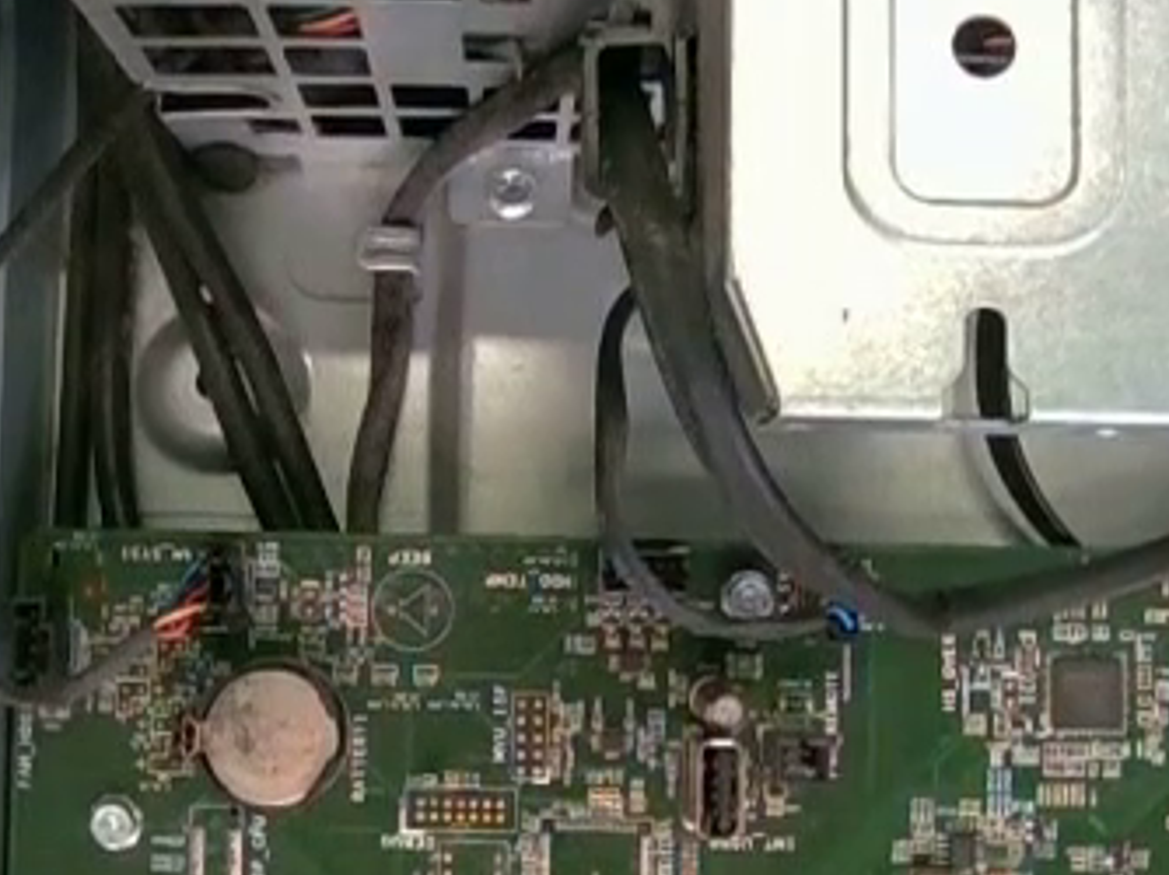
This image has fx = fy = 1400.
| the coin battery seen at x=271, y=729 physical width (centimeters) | 2.2 |
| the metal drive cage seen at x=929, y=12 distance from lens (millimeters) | 131 |
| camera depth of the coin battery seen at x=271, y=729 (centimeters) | 20.3 |
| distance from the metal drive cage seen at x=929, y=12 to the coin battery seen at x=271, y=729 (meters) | 0.130 |
